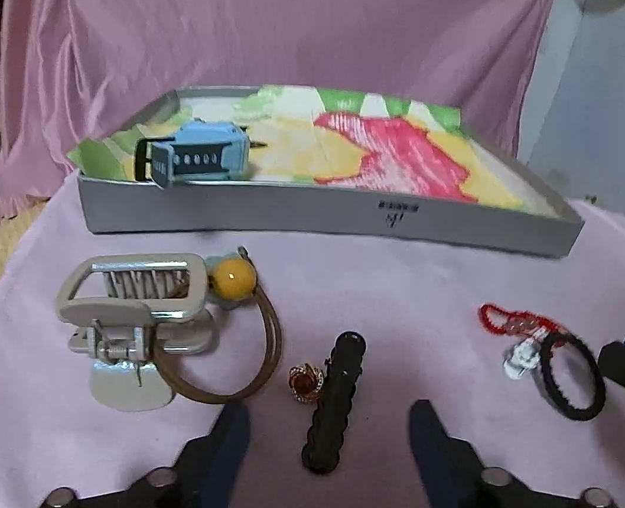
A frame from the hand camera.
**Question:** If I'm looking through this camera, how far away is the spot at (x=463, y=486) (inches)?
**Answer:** 2.5 in from the camera.

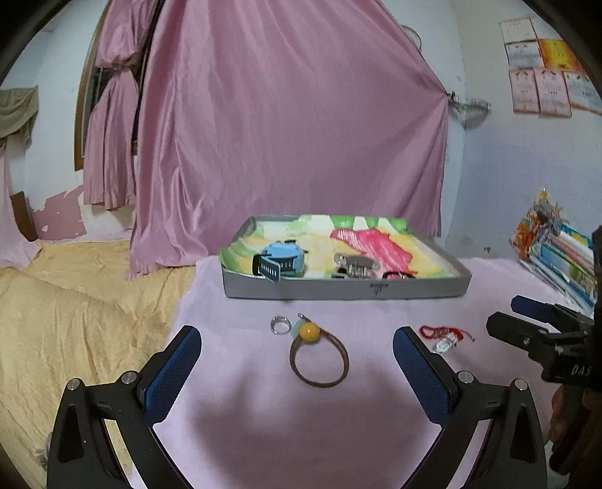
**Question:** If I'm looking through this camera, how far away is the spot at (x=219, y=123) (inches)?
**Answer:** 32.2 in from the camera.

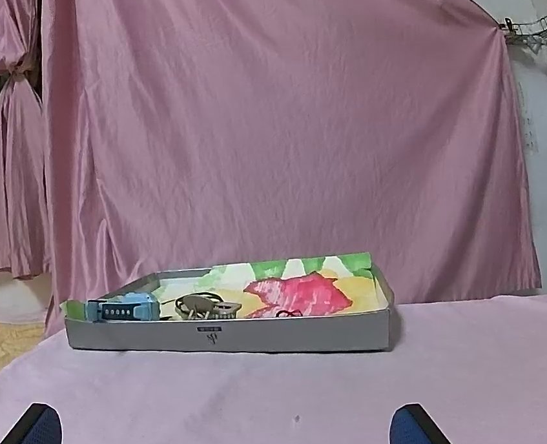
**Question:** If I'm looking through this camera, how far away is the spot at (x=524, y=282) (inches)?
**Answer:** 44.2 in from the camera.

